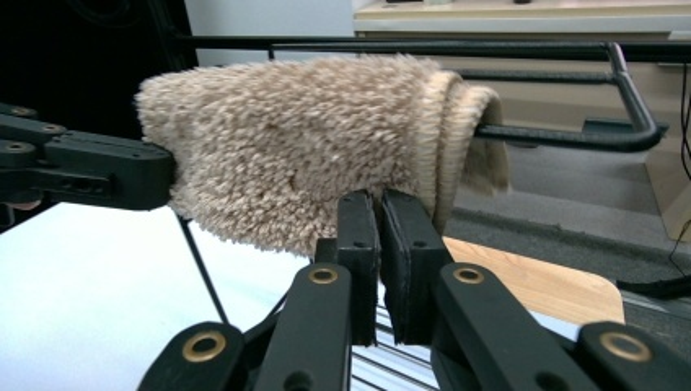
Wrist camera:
Q1. Of the two, pixel 419,248 and pixel 251,176, which is closest to the camera?
A1. pixel 419,248

Q2. Give the depth of pixel 264,289 relative to the camera. Give it in centimetres.
A2. 40.4

Q3. Give me the range from the camera to pixel 530,212. Give it in centimetres.
A3. 140.0

